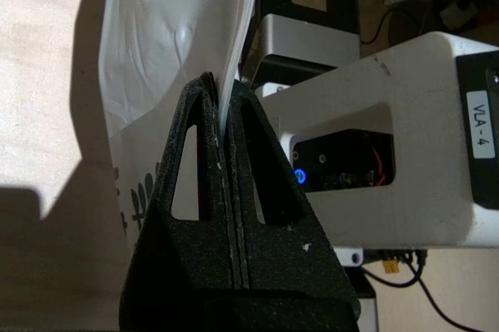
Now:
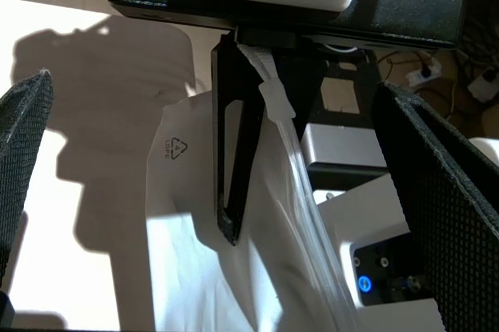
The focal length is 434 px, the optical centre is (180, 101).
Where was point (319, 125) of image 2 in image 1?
[282, 18]
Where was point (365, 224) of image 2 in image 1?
[306, 118]
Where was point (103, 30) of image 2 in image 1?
out of view
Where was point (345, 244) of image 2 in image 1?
[286, 137]
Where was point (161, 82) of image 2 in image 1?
out of view
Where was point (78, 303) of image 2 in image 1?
out of view
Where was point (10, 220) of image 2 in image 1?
on the gripper
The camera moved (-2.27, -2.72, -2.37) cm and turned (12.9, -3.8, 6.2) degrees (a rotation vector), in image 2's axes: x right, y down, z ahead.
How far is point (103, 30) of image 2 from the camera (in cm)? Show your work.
Match in image 1: out of view, so can't triangulate
Depth: about 33.8 cm
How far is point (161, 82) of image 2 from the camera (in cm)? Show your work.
Match in image 1: out of view, so can't triangulate
Depth: about 33.4 cm
